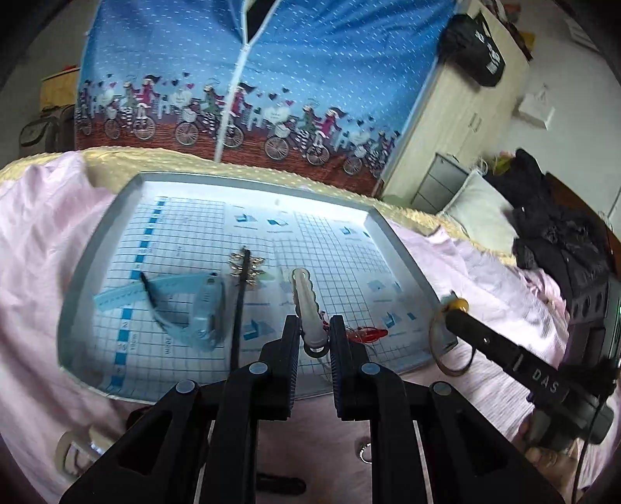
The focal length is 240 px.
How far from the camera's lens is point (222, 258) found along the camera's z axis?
222 mm

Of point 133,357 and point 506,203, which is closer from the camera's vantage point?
point 133,357

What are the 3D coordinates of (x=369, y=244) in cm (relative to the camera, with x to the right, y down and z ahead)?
(8.3, -2.5, 34.0)

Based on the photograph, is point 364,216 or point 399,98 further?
point 399,98

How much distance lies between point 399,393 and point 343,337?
0.127 ft

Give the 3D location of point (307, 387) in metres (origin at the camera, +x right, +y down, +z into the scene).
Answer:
(-0.003, 0.096, 0.162)

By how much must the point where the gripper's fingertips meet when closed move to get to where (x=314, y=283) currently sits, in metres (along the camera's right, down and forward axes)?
(0.003, -0.012, 0.115)

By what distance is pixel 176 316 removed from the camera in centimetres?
16.2

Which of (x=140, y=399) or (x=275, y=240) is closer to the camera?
(x=140, y=399)

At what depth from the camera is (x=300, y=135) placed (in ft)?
2.735

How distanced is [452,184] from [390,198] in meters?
0.353

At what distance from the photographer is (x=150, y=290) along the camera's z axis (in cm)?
15.2

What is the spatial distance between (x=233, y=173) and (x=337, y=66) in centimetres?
68.3

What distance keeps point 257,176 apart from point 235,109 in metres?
0.557

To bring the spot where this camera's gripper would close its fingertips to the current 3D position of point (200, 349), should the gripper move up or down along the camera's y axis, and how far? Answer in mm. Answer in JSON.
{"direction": "down", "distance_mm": 31}

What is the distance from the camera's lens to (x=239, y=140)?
0.801 metres

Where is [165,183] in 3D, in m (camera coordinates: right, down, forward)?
(-0.183, -0.097, 0.245)

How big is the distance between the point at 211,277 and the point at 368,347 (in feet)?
0.495

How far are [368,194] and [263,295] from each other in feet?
3.563

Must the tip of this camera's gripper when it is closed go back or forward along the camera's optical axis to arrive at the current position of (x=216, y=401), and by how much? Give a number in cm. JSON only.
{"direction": "back", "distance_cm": 6.5}

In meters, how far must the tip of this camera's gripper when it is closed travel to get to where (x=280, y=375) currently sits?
0.055

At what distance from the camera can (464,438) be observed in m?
0.046

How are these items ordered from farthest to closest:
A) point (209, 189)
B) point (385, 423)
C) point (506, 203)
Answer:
1. point (506, 203)
2. point (209, 189)
3. point (385, 423)

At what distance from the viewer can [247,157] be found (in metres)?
0.859

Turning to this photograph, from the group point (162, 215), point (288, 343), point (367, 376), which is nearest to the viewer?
point (367, 376)

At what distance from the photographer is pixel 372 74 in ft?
2.273

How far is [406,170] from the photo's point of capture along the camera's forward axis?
3.696 ft
